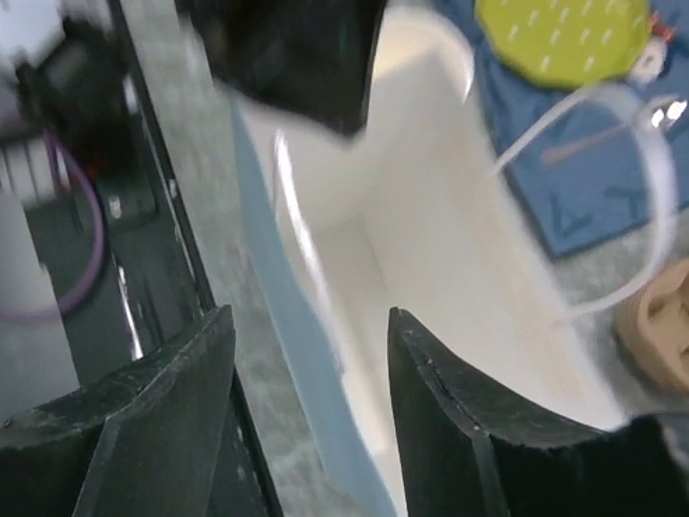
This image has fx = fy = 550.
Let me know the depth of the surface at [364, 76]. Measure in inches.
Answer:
9.1 inches
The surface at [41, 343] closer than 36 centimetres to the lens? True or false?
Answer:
false
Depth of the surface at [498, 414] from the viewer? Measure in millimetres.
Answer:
80 millimetres
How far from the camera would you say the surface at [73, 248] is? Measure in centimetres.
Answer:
48.8 centimetres
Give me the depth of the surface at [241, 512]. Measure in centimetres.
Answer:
45.4 centimetres
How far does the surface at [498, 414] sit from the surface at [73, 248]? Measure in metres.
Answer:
0.490 metres
